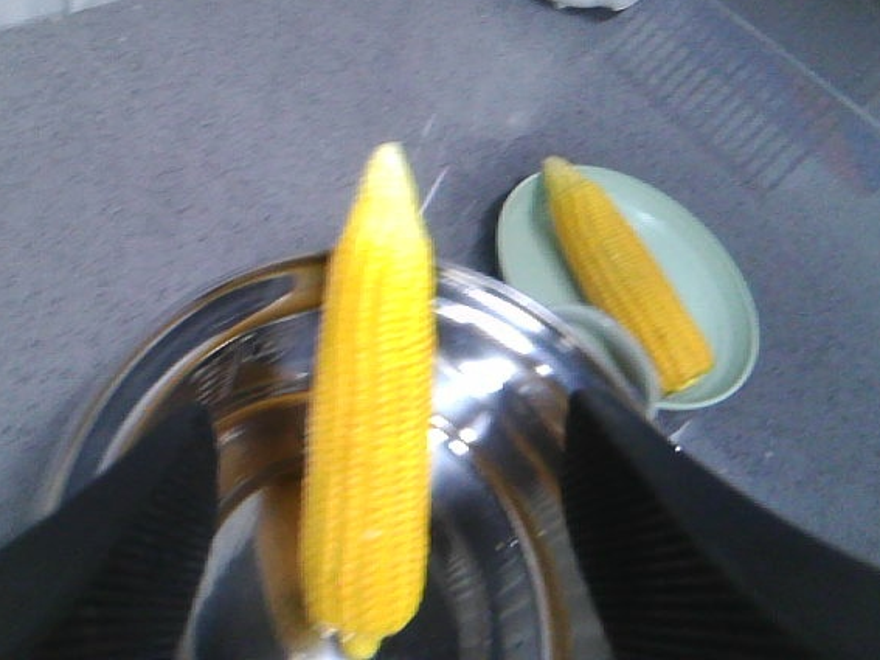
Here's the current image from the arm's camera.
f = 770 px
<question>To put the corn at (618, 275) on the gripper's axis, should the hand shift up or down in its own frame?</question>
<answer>down</answer>
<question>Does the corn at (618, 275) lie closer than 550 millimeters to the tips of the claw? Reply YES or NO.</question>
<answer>YES</answer>
